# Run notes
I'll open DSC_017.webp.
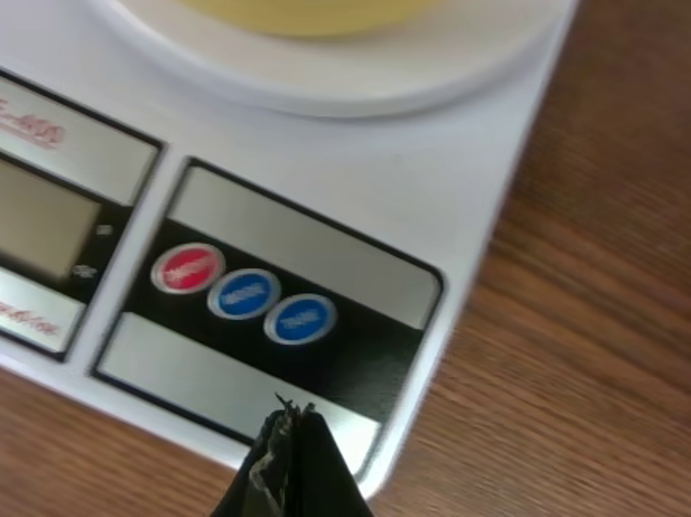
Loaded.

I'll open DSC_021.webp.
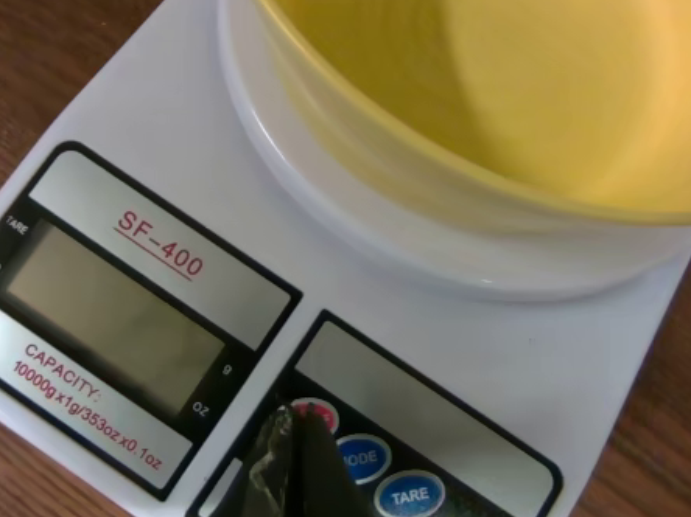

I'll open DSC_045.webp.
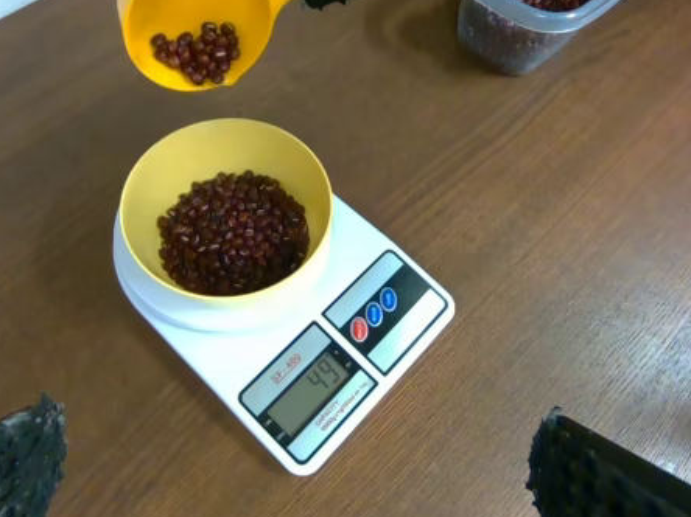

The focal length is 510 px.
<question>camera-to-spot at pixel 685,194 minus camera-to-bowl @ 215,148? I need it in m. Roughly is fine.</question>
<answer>0.11 m, approximately.</answer>
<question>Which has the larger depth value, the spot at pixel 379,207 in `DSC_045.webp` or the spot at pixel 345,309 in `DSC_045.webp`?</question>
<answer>the spot at pixel 379,207 in `DSC_045.webp`</answer>
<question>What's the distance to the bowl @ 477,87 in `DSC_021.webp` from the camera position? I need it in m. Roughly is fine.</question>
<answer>Around 0.12 m.</answer>
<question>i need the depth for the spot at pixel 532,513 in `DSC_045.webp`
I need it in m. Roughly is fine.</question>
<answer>Its depth is about 0.30 m.</answer>
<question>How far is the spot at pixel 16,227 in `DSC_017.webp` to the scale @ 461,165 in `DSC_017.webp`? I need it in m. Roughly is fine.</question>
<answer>I get 0.11 m.</answer>
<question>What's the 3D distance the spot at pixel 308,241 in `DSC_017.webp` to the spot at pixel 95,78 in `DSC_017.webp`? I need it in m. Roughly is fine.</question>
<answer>Somewhere around 0.06 m.</answer>
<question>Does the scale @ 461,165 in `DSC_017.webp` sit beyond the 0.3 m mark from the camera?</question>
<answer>no</answer>
